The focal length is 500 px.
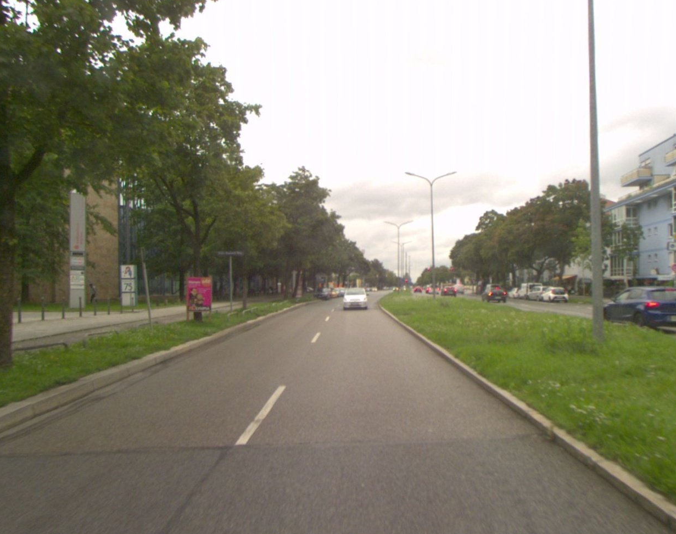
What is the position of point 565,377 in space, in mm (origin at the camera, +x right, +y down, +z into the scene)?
(3553, 1717, 7521)

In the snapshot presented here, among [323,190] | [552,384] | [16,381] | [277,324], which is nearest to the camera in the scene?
[552,384]

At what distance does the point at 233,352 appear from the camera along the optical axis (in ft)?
43.7

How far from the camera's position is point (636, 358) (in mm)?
8556

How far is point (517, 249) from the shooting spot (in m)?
61.0

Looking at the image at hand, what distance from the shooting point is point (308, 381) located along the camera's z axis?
8926 millimetres

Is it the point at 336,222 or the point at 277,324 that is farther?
the point at 336,222

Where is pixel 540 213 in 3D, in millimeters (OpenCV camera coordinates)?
(23524, -5977, 57056)

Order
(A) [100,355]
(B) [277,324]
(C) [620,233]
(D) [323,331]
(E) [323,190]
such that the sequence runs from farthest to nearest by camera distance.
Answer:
1. (C) [620,233]
2. (E) [323,190]
3. (B) [277,324]
4. (D) [323,331]
5. (A) [100,355]

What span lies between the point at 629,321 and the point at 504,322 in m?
3.94

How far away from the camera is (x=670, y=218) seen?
157 ft

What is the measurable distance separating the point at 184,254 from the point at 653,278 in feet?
144

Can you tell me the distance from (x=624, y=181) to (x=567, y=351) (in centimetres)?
5917

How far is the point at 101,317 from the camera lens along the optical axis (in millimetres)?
23901

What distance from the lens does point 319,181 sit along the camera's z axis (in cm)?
4964

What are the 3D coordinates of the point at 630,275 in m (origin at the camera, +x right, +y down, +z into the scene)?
(32.51, 1.06, 53.88)

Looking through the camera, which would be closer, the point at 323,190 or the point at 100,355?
the point at 100,355

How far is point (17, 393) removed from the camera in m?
7.31

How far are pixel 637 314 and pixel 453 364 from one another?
868 cm

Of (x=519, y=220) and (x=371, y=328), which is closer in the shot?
(x=371, y=328)

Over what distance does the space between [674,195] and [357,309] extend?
116ft

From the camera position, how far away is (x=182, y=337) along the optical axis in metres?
14.7

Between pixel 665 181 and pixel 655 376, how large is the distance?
52776mm
